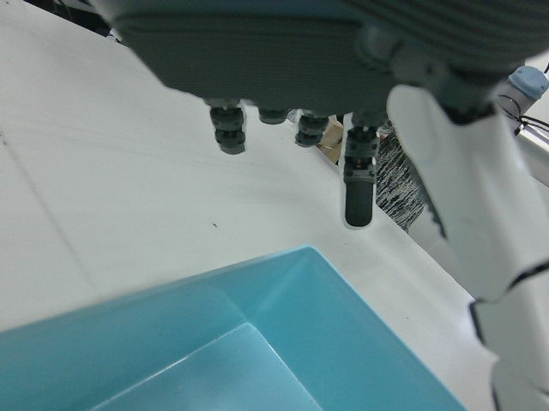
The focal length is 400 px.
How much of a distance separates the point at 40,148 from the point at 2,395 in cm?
29.3

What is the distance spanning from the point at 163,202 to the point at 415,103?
423 mm

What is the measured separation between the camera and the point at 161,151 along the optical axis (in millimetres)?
570

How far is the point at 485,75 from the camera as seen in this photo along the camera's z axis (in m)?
0.07

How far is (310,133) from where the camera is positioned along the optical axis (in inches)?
7.29

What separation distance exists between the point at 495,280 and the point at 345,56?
0.178 feet

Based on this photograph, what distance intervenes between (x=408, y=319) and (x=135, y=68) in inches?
27.97

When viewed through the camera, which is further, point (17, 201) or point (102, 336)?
point (17, 201)

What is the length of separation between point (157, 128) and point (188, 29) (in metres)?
0.58

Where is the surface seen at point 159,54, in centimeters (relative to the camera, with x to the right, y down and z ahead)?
(-2.5, -3.2, 8.6)

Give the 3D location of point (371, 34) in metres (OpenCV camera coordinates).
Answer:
(0.018, -0.032, 0.075)

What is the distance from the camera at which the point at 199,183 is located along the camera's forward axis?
0.57 meters

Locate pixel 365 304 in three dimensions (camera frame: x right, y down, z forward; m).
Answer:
(0.078, 0.088, 0.345)

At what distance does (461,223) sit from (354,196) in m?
0.14

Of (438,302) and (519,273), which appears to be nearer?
(519,273)

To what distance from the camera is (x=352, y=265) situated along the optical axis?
733 millimetres

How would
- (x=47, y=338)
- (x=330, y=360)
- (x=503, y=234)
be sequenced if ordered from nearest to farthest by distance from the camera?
(x=503, y=234), (x=47, y=338), (x=330, y=360)

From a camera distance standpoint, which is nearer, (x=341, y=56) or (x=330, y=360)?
(x=341, y=56)

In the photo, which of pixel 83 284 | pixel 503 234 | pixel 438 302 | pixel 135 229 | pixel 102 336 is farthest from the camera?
pixel 438 302

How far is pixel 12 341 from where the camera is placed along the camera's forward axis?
0.495ft

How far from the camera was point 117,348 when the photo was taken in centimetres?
21.5

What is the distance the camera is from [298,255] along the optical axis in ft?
1.19

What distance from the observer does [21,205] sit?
1.054 ft
